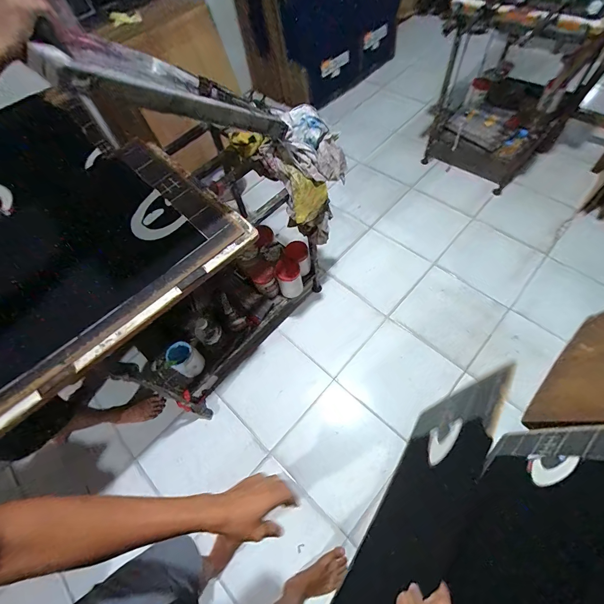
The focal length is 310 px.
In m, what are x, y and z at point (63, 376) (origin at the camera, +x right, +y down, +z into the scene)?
(-0.542, 0.169, 0.701)

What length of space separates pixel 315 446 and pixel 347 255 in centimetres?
97.0

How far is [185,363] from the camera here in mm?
1188

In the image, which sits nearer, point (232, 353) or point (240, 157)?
point (240, 157)

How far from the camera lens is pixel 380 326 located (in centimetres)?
146.5

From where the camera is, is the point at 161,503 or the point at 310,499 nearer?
the point at 161,503

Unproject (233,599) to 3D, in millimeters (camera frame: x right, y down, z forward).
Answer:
(-229, 998, 1034)

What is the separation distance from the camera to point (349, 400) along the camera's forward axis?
1346 millimetres

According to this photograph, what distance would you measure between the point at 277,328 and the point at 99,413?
844 millimetres

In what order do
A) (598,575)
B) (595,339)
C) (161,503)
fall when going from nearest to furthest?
(161,503), (598,575), (595,339)

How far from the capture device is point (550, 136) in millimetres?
2061

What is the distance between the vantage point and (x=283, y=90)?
2.425 meters

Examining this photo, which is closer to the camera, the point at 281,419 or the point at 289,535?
the point at 289,535

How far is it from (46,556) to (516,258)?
6.353 ft

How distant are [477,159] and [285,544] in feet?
7.120

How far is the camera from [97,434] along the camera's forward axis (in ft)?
4.229

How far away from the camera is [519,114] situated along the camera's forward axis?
1900 mm

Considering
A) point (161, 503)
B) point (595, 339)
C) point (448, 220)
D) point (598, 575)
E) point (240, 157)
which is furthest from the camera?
point (448, 220)

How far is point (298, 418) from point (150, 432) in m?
0.658

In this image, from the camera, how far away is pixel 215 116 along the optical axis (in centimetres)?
62.7

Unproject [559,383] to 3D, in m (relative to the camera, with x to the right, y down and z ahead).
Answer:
(0.986, 0.310, 1.182)

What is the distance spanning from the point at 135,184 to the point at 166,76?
13.63 inches

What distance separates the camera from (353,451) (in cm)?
123.8
